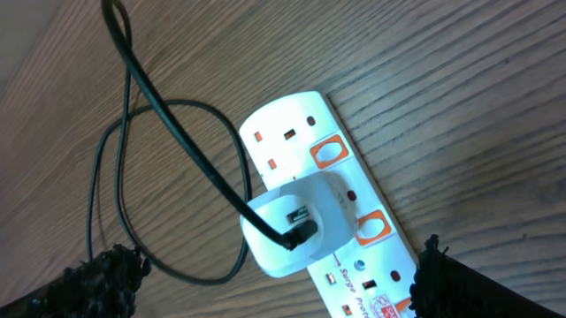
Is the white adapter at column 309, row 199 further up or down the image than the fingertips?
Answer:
up
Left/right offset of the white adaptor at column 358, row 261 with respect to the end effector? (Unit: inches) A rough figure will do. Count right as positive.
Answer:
+2
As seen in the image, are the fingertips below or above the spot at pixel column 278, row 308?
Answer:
above
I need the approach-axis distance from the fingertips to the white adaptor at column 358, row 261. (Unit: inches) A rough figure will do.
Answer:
3
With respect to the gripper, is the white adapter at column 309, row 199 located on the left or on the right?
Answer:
right
